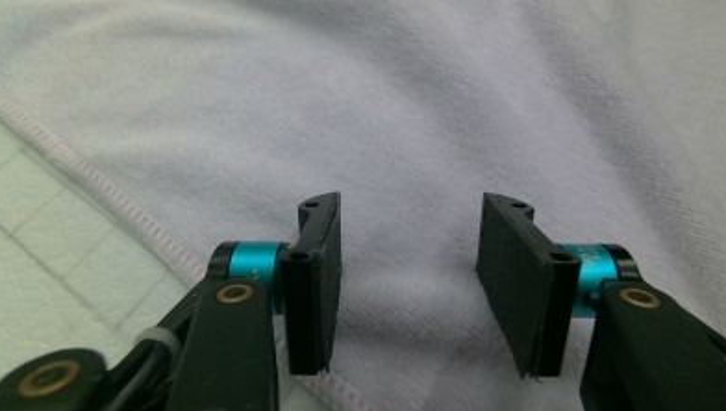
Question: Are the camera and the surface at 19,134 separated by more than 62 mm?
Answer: yes

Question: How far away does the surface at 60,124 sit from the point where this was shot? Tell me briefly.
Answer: Looks like 139 mm.

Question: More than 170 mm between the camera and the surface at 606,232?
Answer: no

